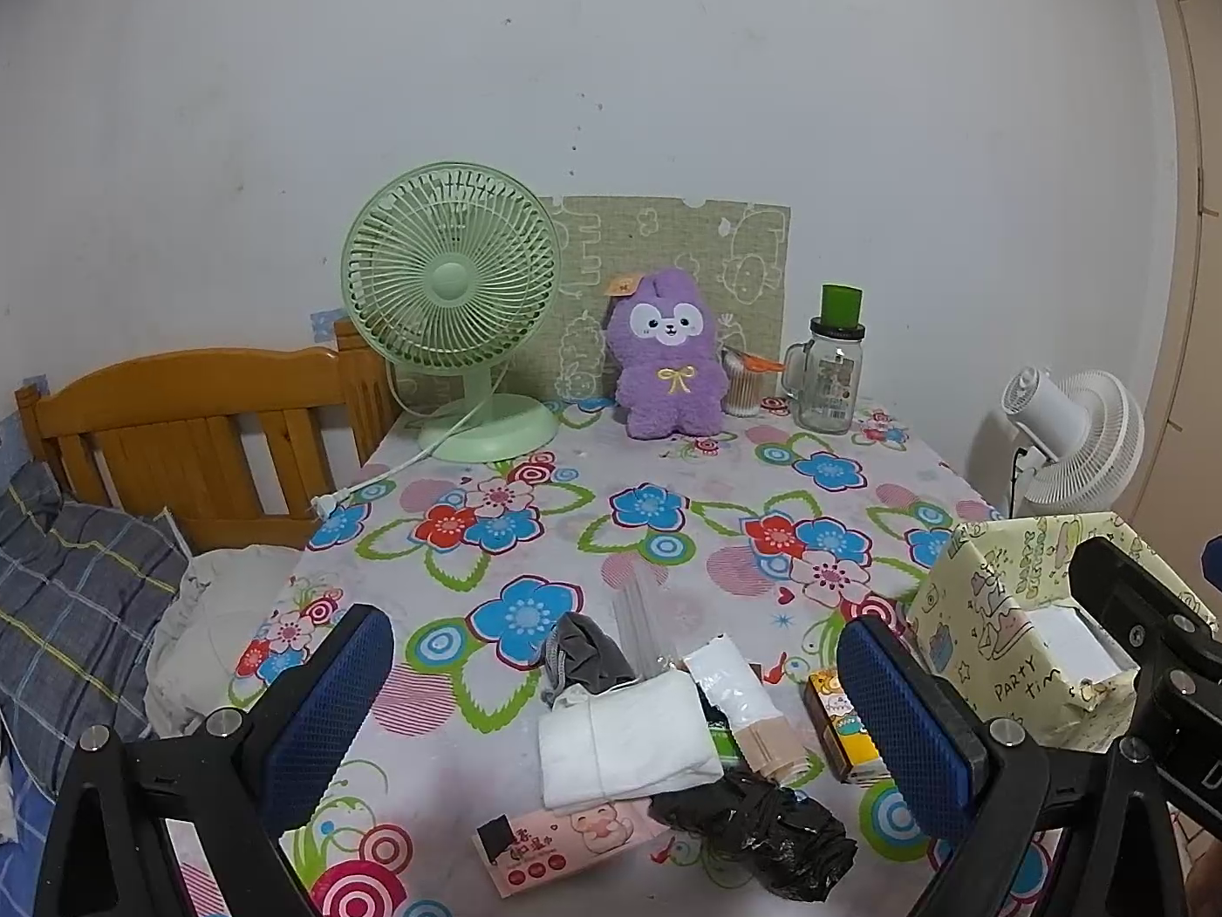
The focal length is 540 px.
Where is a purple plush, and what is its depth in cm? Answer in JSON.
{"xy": [661, 336], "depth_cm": 62.9}
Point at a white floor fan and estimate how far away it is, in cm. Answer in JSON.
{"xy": [1074, 478], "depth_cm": 62.5}
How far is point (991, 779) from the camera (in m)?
0.053
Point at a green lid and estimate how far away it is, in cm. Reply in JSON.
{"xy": [841, 301], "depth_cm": 59.3}
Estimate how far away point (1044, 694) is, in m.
0.183
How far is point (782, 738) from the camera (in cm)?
23.7
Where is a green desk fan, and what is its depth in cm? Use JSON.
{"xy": [448, 277], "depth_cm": 45.3}
